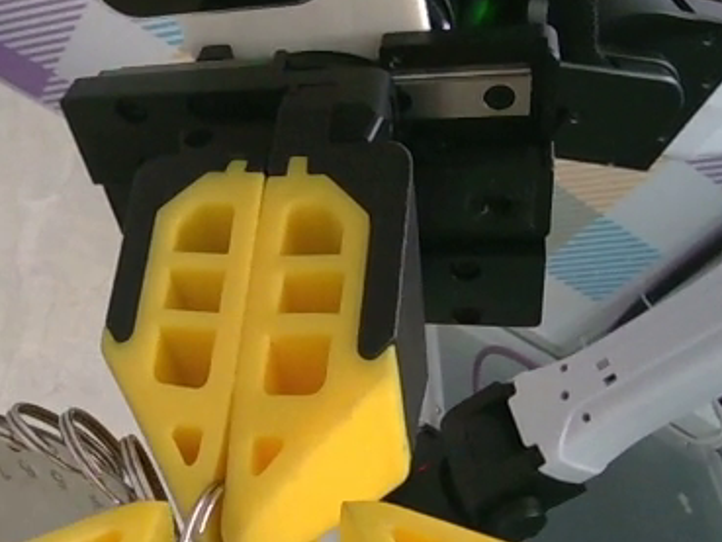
Input: Can you tell me whether pixel <566, 143> or pixel <719, 272> is closer to the camera?
Output: pixel <566, 143>
Input: Can you tell me whether pixel <319, 503> or pixel <521, 314> is closer to the camera?
Output: pixel <319, 503>
Input: depth of pixel <157, 364>
I need it in inches. Number only.
Output: 4.9
Input: Distance from pixel <566, 143> to pixel <521, 314> (inches)? Number only.
Output: 3.3
Input: Camera distance of pixel <310, 276> (inches)? Number only.
Output: 5.0
Input: Using depth, how far is pixel <319, 503> from pixel <719, 272> (inches)? Number only.
Output: 16.2
Input: Estimate the camera's range to pixel <245, 533>. I need it in inches. Number only.
Output: 4.4
Input: Measure pixel <157, 364> to pixel <245, 533>, straight line. I need it in inches. Number only.
Output: 1.2
